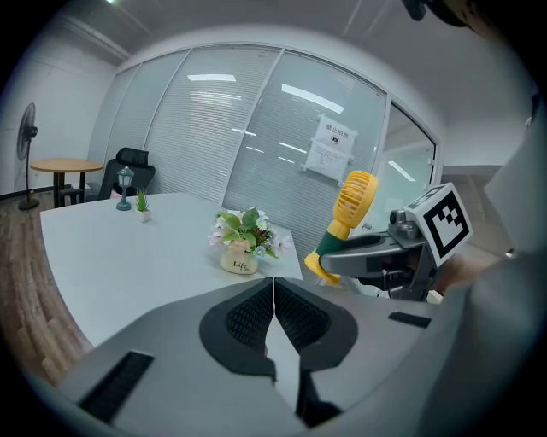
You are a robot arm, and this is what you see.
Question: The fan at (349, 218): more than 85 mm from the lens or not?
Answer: Yes.

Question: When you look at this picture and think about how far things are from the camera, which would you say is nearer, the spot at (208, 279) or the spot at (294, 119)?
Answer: The spot at (208, 279).

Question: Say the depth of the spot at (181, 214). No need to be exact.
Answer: 600 mm.

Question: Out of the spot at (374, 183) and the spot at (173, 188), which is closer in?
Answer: The spot at (374, 183).

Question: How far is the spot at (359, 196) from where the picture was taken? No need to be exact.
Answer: 130 mm.

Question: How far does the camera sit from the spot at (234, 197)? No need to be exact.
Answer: 1003 mm.

